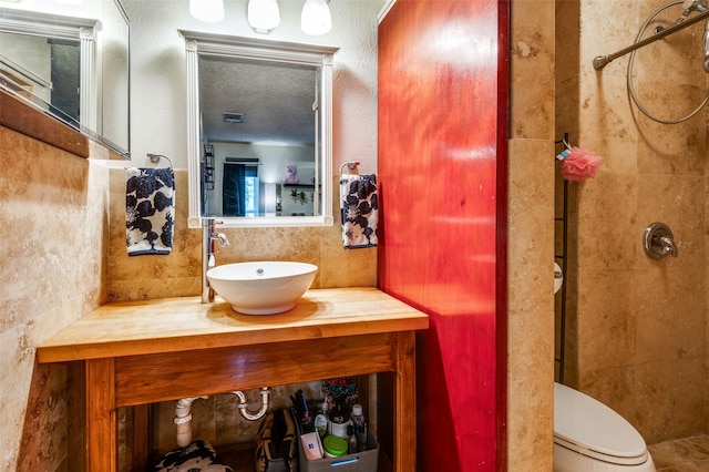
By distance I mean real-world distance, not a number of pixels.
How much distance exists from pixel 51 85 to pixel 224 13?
951mm

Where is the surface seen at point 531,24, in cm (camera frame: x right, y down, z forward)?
(47, -56, 95)

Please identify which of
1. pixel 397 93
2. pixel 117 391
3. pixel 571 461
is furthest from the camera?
pixel 397 93

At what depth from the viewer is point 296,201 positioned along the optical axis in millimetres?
1701

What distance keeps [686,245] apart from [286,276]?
213 centimetres

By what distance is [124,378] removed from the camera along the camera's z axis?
102cm

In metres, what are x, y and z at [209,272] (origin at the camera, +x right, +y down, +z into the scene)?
(-0.55, 0.14, 1.35)

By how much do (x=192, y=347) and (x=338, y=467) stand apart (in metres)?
0.78

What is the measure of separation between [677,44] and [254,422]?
2.88 meters

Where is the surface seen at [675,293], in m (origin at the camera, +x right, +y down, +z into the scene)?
(1.70, 0.30, 1.91)

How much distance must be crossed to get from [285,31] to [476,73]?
1.07 m

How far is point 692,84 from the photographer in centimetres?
191

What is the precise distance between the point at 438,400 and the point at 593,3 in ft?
6.50

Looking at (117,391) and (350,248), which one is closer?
(117,391)

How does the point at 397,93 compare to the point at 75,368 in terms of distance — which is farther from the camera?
the point at 397,93

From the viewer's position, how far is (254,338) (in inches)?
42.8

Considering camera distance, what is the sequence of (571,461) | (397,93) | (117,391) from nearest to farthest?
(117,391) → (571,461) → (397,93)

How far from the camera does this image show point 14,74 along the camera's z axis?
0.74 meters

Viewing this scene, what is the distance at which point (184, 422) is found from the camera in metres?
1.41

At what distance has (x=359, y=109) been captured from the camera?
178 cm

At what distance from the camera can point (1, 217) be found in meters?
0.80

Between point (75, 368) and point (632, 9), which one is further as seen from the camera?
point (632, 9)

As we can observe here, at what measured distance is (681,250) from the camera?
1.92 metres
